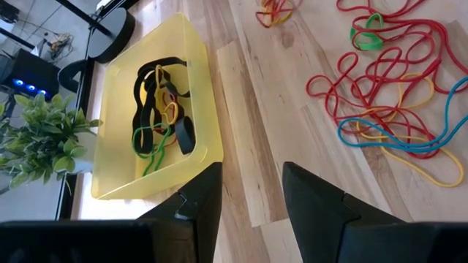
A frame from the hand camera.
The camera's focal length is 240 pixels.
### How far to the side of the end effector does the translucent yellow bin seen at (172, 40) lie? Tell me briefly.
Should be 11.8 centimetres left.

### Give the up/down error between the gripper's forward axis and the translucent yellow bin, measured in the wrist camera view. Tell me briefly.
Nudge it 6.8 centimetres up.

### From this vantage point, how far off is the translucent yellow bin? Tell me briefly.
Looks like 40.1 centimetres.

